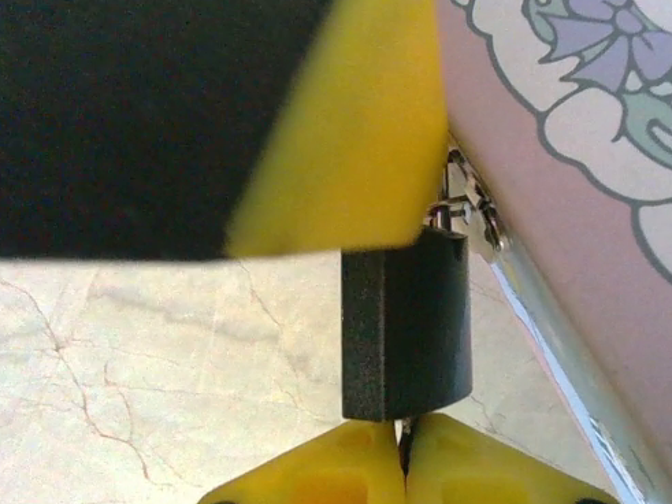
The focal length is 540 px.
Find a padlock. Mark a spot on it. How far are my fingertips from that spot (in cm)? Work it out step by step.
Where the fingertips would meet: pixel (406, 444), depth ≈ 9.3 cm
Padlock: pixel (405, 328), depth ≈ 7.4 cm
Forward = object depth − fingertip depth = 7.4 − 9.3 = -1.9 cm
Right of the fingertips ≈ 0.0 cm
Down from the fingertips ≈ -2.3 cm
Distance = √(forward² + right² + down²) = √((-1.9)² + 0.0² + (-2.3)²) = 3.0 cm
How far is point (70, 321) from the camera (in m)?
0.16
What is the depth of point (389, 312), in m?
0.07
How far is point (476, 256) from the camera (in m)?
0.14
